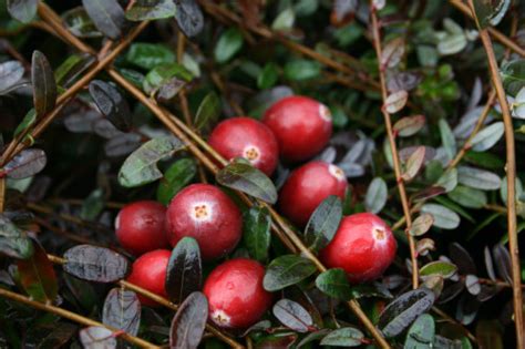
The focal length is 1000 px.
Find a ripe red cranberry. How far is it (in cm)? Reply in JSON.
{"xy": [361, 247], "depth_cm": 21.3}
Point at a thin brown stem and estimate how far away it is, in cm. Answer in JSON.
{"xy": [394, 150], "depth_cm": 22.7}
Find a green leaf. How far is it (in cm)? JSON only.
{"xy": [147, 161], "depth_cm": 21.3}
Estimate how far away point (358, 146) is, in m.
0.249
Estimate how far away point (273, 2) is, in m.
0.281
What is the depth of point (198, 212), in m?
0.210
